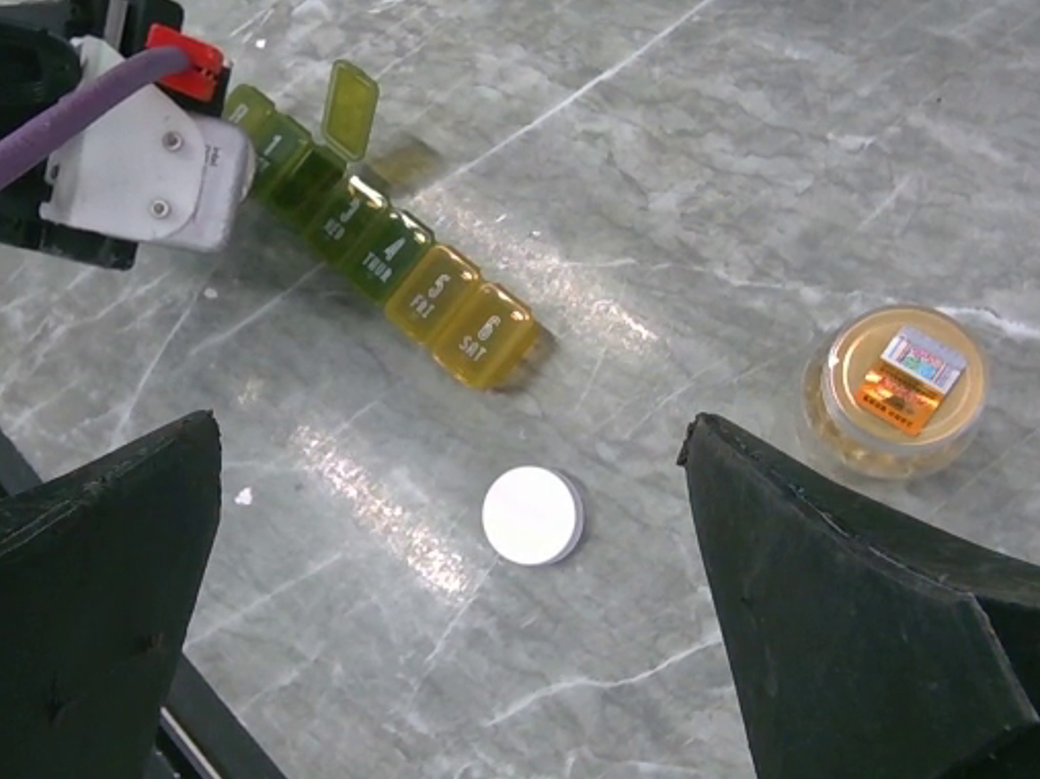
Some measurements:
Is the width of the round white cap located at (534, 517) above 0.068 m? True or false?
False.
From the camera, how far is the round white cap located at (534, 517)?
That's 319 mm.
